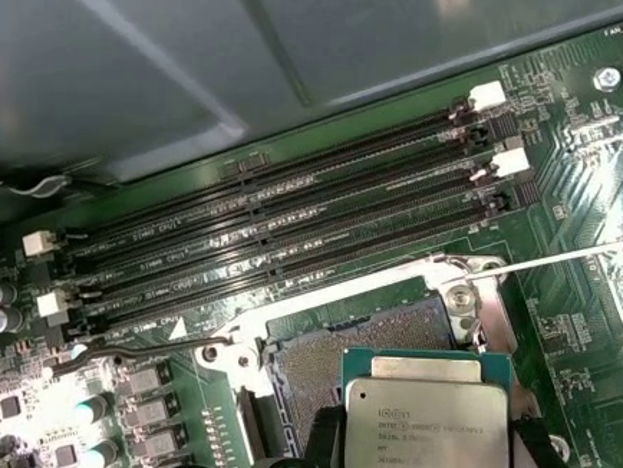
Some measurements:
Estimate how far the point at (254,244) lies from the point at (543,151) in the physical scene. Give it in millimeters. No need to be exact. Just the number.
96
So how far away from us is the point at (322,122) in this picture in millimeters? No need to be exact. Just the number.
185
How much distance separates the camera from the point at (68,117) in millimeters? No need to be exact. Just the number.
135
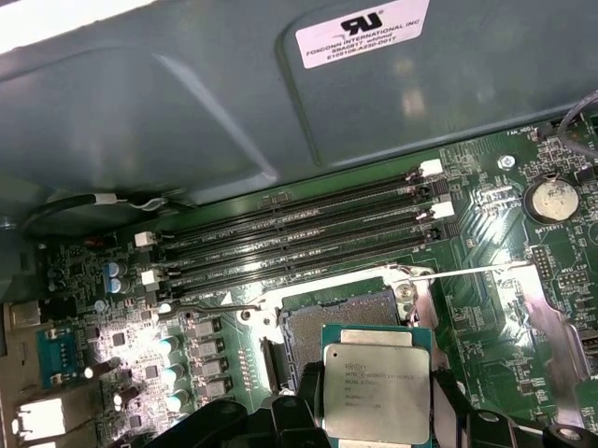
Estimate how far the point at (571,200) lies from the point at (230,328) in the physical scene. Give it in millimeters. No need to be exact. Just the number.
178
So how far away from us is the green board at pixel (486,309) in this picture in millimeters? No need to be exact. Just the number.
177
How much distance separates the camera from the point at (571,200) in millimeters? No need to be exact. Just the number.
171
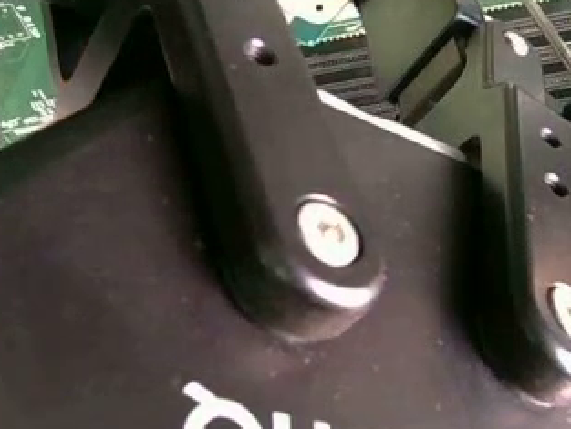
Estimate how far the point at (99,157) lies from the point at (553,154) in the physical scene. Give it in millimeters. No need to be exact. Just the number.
63
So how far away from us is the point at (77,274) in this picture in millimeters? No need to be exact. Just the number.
65
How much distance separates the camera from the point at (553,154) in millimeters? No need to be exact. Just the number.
101
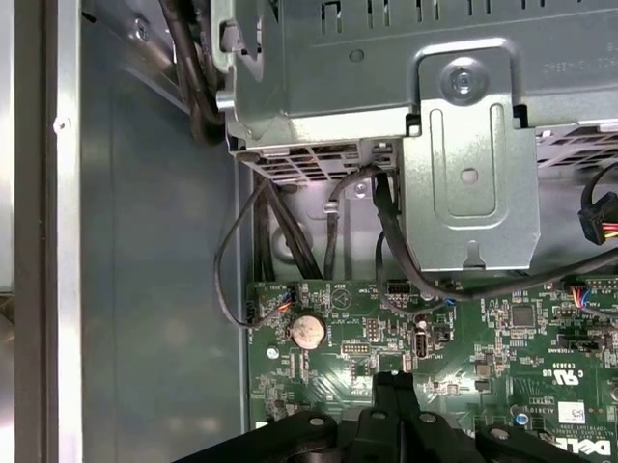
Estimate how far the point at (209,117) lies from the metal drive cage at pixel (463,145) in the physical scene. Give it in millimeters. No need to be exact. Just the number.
106
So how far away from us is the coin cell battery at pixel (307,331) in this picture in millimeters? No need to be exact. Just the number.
229
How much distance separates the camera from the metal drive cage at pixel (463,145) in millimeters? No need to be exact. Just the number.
145
